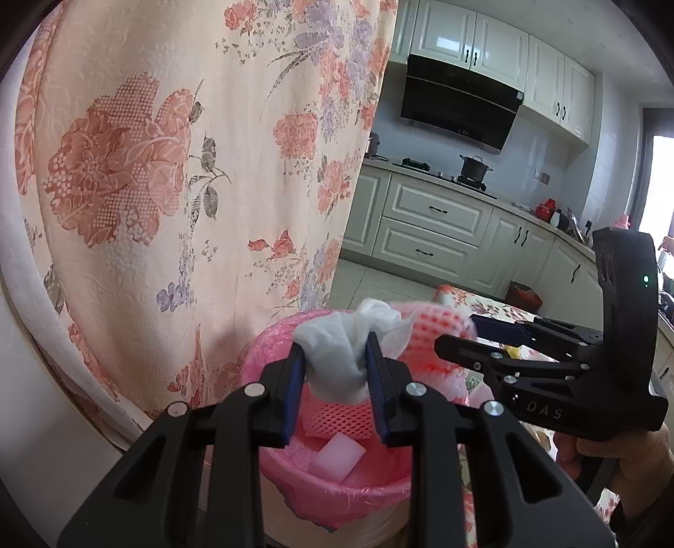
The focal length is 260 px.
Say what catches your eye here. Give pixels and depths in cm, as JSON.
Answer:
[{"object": "pink-lined trash bin", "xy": [337, 485], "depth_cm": 14.4}, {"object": "crumpled white tissue", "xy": [349, 345], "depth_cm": 10.7}]

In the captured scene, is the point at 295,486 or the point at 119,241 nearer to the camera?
the point at 119,241

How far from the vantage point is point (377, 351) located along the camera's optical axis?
4.00 inches

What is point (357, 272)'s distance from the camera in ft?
6.150

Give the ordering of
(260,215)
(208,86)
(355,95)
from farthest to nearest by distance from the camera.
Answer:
(355,95), (260,215), (208,86)

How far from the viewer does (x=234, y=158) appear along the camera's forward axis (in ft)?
0.702

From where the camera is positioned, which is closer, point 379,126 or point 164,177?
point 164,177

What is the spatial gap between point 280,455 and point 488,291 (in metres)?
1.978

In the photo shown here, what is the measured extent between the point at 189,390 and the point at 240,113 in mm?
246

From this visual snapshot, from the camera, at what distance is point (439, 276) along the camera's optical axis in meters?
1.810

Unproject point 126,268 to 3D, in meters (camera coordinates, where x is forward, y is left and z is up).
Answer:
(0.111, 0.117, 0.005)

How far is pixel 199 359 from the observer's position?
0.668 ft

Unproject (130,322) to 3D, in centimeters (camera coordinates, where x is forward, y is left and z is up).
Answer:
(12.2, 12.6, -2.8)

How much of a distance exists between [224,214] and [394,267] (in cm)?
175.4

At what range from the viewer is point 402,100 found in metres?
1.761

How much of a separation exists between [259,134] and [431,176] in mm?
1552

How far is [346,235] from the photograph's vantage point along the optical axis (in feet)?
6.240

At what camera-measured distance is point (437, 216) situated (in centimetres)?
163.6
